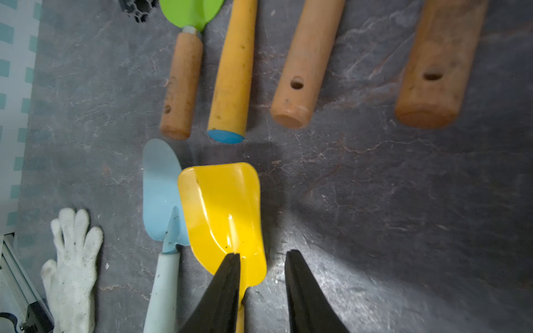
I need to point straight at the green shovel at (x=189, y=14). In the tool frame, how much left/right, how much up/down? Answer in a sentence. The sideways and vertical offset from the gripper's axis to the green shovel at (x=189, y=14) is 6.7 centimetres left and 12.3 centimetres up.
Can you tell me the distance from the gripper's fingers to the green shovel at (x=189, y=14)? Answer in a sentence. The green shovel at (x=189, y=14) sits 19.9 centimetres from the gripper's fingertips.
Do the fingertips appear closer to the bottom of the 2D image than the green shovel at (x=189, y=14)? Yes.
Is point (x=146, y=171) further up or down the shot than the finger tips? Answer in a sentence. Point (x=146, y=171) is further up in the shot.
